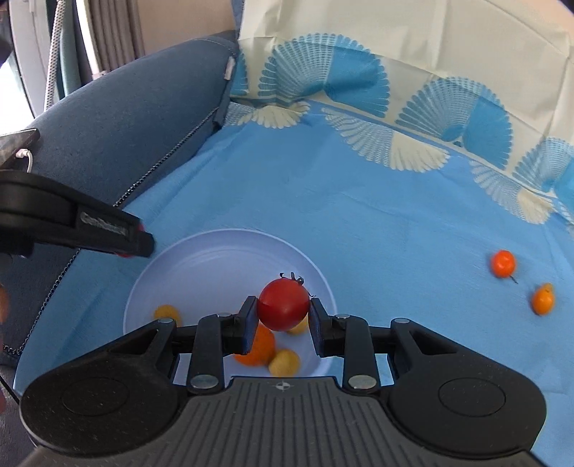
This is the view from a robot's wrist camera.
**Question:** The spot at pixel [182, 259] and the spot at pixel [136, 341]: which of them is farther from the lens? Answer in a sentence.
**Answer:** Of the spot at pixel [182, 259] and the spot at pixel [136, 341], the more distant from the viewpoint is the spot at pixel [182, 259].

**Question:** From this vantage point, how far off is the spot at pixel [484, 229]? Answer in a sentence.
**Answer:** Measured from the camera, the spot at pixel [484, 229] is 32.4 cm away.

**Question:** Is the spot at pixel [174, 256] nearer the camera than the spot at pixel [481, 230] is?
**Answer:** yes

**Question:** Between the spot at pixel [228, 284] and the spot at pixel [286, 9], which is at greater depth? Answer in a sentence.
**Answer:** In this photo, of the spot at pixel [228, 284] and the spot at pixel [286, 9], the more distant one is the spot at pixel [286, 9].

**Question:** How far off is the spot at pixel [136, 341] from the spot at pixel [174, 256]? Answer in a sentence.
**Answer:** The spot at pixel [174, 256] and the spot at pixel [136, 341] are 19.4 cm apart.

